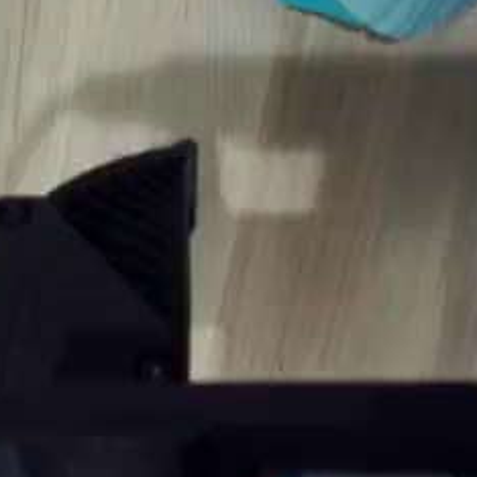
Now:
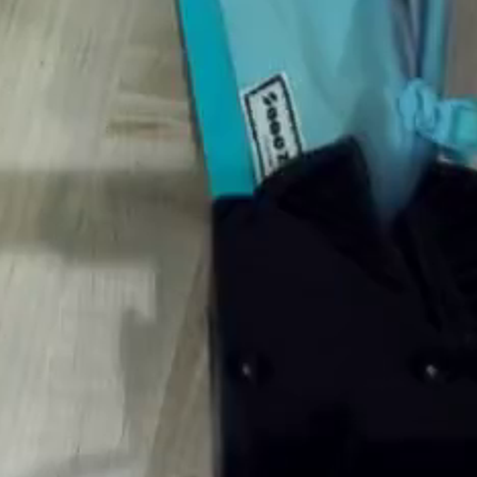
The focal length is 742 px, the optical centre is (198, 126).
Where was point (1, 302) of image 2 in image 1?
[99, 32]
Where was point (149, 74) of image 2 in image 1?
out of view
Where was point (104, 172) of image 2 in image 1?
out of view
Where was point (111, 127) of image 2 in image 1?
out of view
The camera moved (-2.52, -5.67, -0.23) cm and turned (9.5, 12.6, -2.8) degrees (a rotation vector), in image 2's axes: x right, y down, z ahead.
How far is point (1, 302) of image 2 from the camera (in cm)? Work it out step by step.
Match in image 1: (99, 32)
Lens distortion: small
Without the rotation = (99, 32) rotated by (-9.5, -12.6, 2.8) degrees = (-72, 145)
Shift in y = 145 - 302 = -157 px
Pixels from centre = 145 - 126 = 19 px
Depth = (focal length · move down - pixels from centre · move ahead) / shift = (742 · (-5.67) - 19 · (-0.23)) / (-157) = (-4207.14 - (-4.37)) / (-157) = -4202.77 / (-157) = 26.8 cm
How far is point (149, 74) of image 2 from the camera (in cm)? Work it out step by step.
Match in image 1: out of view, so can't triangulate
Depth ≈ 28.5 cm
